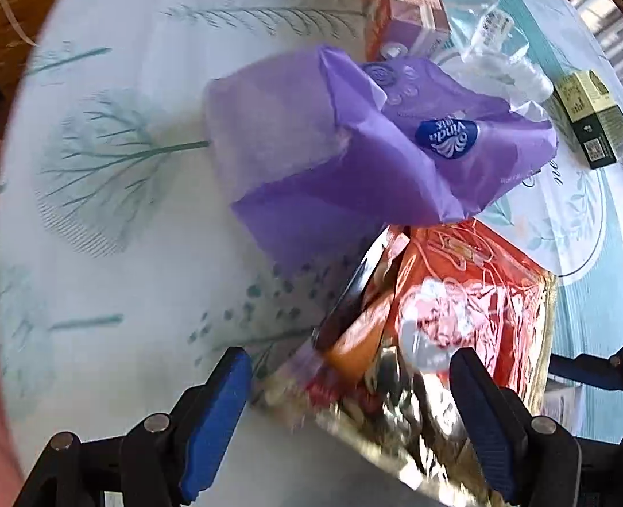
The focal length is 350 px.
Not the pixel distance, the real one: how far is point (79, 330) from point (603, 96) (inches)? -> 18.4 inches.
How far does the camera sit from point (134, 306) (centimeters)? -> 15.8 centimeters.
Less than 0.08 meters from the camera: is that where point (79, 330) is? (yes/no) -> No.
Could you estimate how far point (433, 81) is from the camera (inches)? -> 6.7 inches.
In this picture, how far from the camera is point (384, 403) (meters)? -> 0.129 meters.
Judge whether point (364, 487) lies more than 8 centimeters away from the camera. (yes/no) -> Yes.
